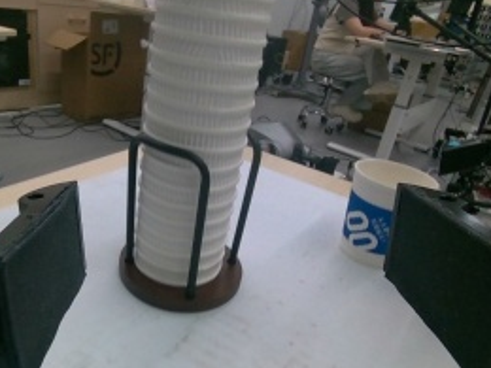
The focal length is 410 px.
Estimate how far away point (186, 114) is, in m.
0.267
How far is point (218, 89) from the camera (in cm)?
25.9
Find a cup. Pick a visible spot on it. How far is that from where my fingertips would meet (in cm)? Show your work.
Where the fingertips would meet: pixel (233, 228), depth: about 11.4 cm
Cup: pixel (367, 242), depth: about 40.4 cm
Forward = object depth - fingertip depth = 40.4 - 11.4 = 29.0 cm
Right of the fingertips: about 15.7 cm
Down from the fingertips: about 3.3 cm
Total distance = sqrt(forward^2 + right^2 + down^2) = sqrt(29.0^2 + 15.7^2 + 3.3^2) = 33.1 cm
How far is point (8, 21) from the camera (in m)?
2.431
